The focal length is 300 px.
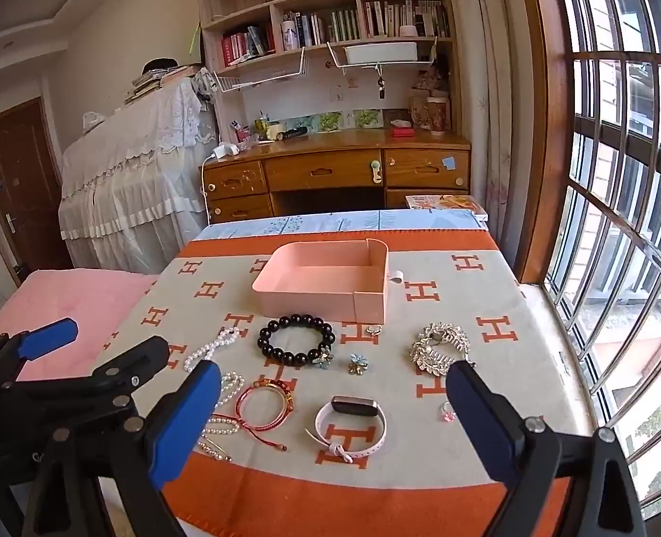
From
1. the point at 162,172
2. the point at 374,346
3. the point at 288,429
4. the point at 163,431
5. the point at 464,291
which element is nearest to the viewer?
the point at 163,431

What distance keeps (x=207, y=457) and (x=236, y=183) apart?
1.203 metres

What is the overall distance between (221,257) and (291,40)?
46.74 inches

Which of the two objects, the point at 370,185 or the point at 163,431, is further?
the point at 370,185

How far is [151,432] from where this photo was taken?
0.062 meters

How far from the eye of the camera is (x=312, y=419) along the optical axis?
0.860 feet

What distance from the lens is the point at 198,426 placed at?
0.084 metres

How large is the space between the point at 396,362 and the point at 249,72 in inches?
68.02

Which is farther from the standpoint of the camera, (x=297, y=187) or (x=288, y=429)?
(x=297, y=187)

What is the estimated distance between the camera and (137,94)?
1.258 m

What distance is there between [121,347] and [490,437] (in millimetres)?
505

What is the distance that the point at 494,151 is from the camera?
897 millimetres

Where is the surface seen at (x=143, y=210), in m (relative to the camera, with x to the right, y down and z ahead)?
(-1.000, -0.322, 1.317)

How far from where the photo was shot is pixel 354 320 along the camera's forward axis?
0.368 m

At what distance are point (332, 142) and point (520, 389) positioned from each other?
116.1cm

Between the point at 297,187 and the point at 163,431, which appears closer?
the point at 163,431

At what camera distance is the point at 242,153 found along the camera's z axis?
126.6 centimetres

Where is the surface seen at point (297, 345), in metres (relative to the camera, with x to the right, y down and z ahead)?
(-0.040, 0.095, 0.350)

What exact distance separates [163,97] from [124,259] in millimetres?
998

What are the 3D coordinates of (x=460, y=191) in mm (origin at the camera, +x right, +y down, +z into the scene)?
(511, -310, 1048)

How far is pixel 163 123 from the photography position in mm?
1208

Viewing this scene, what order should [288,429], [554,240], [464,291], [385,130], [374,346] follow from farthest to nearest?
[385,130], [554,240], [464,291], [374,346], [288,429]

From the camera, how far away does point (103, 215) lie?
4.561ft
